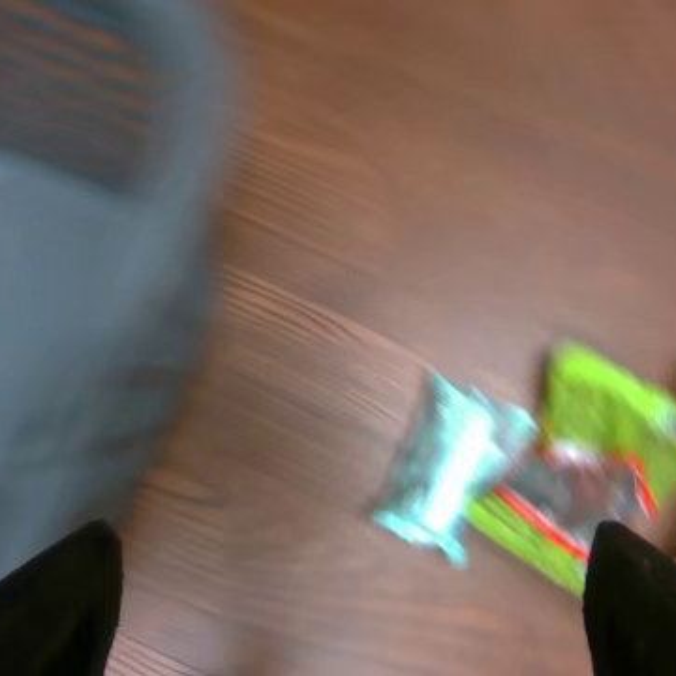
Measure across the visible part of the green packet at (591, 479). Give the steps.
Actual span ≈ 15.6 cm
Edges: (541, 570), (645, 383)
Span in pixels = √((645 - 541)² + (570 - 383)²) = 214 px
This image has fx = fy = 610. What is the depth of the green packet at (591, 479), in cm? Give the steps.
Distance = focal length × actual span / span in pixels = 610 × 15.6 / 214 = 44.5 cm
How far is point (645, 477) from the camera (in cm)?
43.7
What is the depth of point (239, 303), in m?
0.479
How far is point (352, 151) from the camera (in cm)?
49.8
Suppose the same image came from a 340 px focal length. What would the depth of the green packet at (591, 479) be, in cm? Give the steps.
Distance = focal length × actual span / span in pixels = 340 × 15.6 / 214 = 24.8 cm
